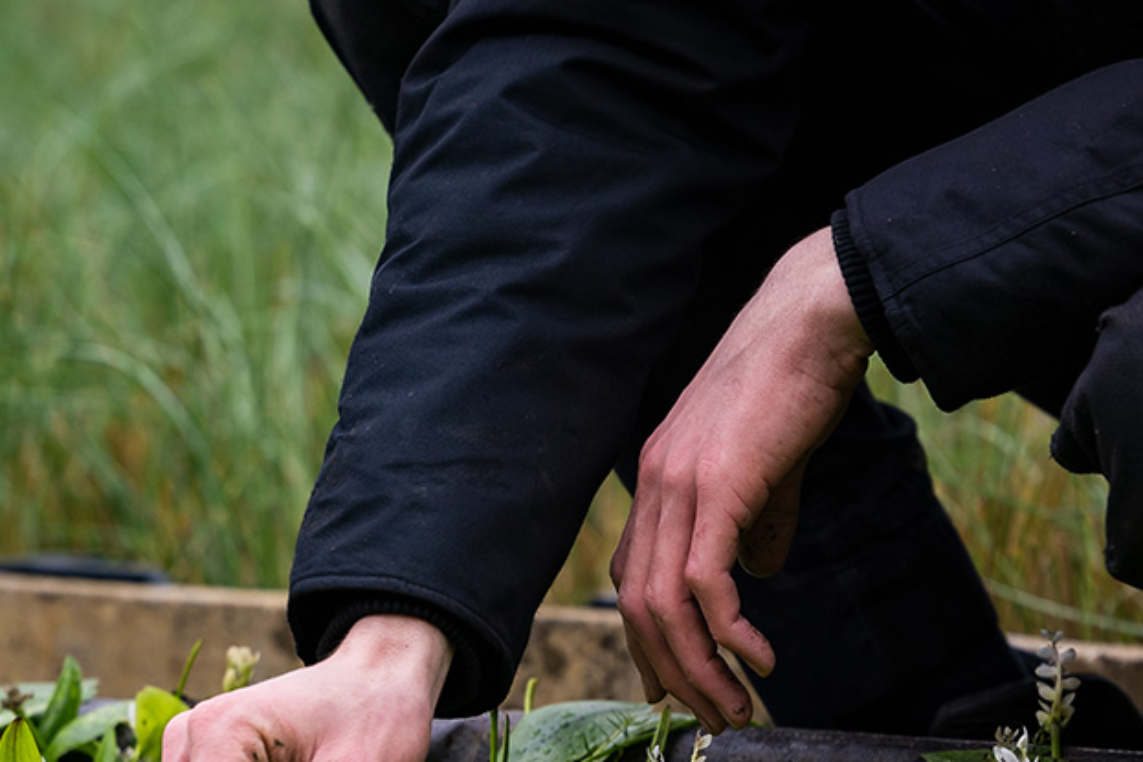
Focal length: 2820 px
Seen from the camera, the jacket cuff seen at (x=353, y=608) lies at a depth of 105.9 centimeters.
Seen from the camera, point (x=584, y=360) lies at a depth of 110.2 centimeters.
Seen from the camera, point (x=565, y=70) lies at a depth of 110.8 centimeters.
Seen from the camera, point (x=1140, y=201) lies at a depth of 104.7 centimeters.
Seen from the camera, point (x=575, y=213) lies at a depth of 110.1 centimeters.
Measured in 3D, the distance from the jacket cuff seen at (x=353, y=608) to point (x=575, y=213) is 18.2 centimeters.
